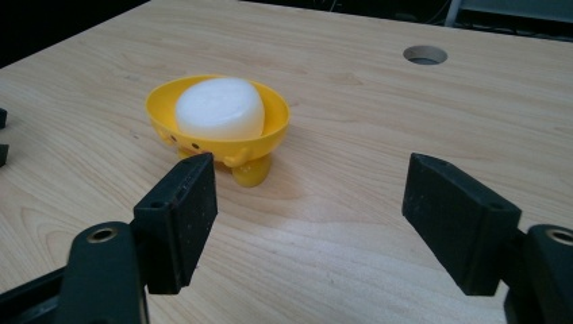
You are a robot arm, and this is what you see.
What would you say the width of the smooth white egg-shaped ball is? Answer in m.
about 0.063 m
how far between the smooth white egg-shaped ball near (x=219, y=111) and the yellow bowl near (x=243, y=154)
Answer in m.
about 0.035 m
